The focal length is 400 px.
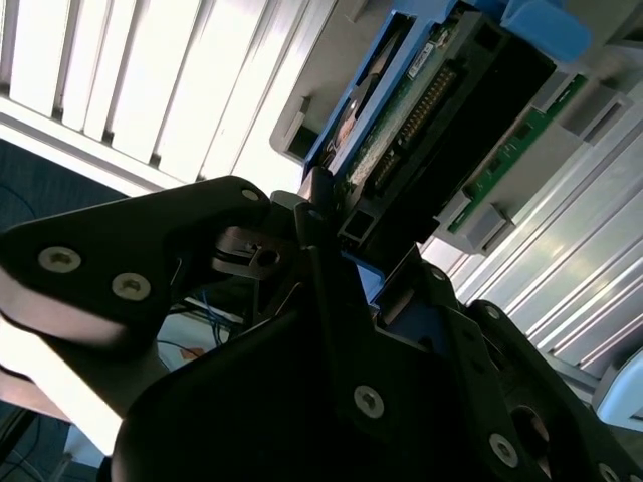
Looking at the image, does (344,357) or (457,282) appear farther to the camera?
(457,282)

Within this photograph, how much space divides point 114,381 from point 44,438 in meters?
2.331

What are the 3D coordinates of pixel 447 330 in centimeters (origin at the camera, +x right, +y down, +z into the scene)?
(3.0, 2.2, 9.5)

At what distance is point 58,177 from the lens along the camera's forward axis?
1.243m

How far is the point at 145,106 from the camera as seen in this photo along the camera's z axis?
0.997 ft

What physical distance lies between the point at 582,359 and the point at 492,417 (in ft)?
1.443

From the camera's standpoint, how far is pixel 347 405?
6.4 centimetres

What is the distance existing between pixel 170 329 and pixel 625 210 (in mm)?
1346

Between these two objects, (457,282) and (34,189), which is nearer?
(457,282)

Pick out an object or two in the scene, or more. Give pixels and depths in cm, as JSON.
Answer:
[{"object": "disk", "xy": [432, 110], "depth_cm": 11.2}]

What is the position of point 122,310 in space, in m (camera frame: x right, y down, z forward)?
(-0.033, 0.012, 0.066)

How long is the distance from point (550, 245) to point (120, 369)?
14.61 inches

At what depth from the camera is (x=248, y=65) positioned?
28.5 cm

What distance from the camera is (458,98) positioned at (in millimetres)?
109

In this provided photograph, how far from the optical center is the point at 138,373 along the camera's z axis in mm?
69

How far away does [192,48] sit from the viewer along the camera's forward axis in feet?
0.921

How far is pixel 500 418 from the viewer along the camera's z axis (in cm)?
7.6

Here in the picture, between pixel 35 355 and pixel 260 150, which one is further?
pixel 260 150
